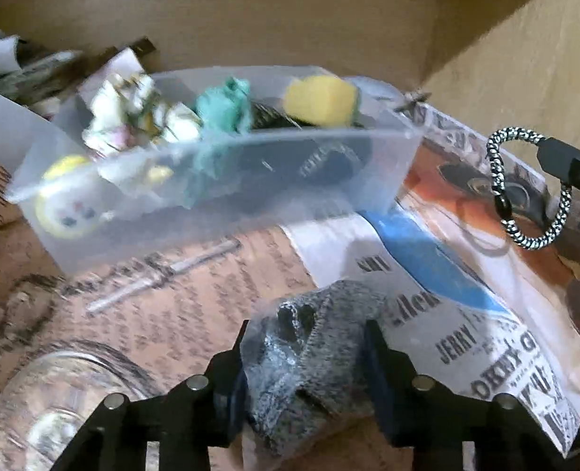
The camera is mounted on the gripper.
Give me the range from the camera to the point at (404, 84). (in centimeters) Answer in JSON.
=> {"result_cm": 41.6}
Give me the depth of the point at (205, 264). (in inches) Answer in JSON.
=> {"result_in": 6.5}
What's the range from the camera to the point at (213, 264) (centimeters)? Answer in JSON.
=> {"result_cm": 16.6}
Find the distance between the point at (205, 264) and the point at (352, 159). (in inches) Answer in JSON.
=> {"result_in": 4.3}
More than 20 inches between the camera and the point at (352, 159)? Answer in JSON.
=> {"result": false}
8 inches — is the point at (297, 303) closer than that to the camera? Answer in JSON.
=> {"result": true}
